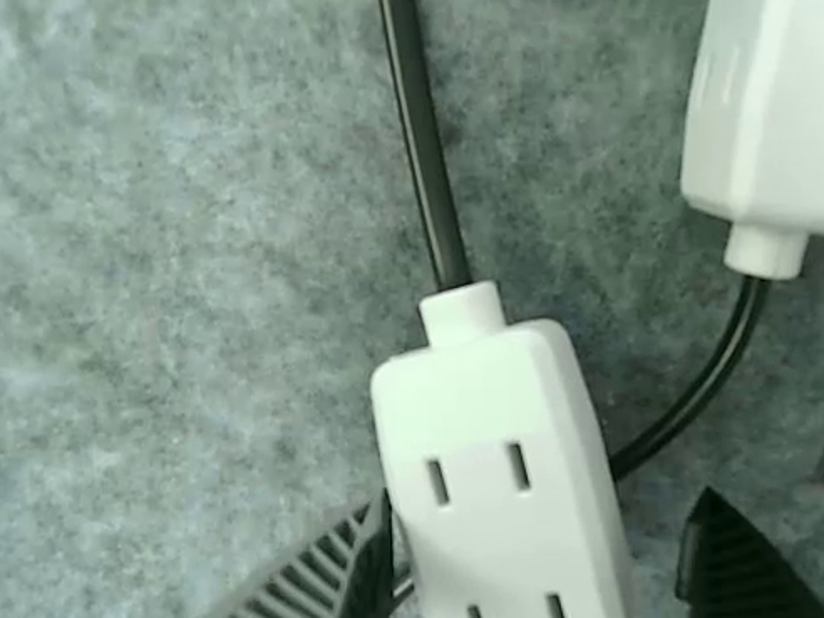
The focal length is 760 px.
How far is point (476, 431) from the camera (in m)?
0.094
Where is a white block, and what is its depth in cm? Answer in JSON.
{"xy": [799, 109], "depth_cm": 8.3}
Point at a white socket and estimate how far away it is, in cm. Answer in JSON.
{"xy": [506, 546], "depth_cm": 9.6}
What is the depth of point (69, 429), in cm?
11.8
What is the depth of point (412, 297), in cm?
11.0
